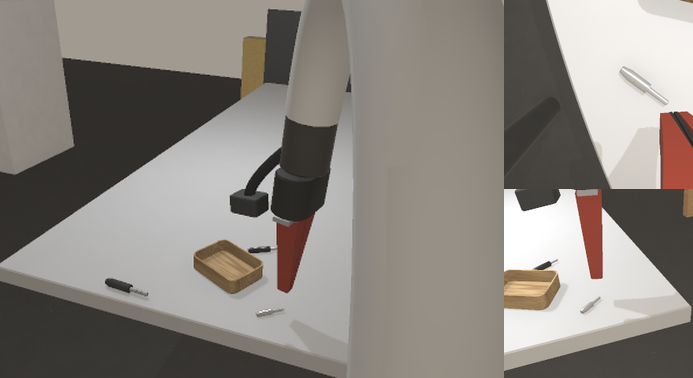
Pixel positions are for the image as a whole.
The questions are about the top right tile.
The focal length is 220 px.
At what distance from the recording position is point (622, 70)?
0.486 ft

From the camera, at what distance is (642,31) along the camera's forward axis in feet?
0.478

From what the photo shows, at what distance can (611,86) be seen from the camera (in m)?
0.159

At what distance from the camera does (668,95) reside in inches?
6.11

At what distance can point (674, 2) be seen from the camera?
138 millimetres

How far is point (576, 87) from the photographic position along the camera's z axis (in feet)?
0.533

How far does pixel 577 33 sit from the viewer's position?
152mm

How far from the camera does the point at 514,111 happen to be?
3.124 ft

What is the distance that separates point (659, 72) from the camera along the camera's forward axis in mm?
152
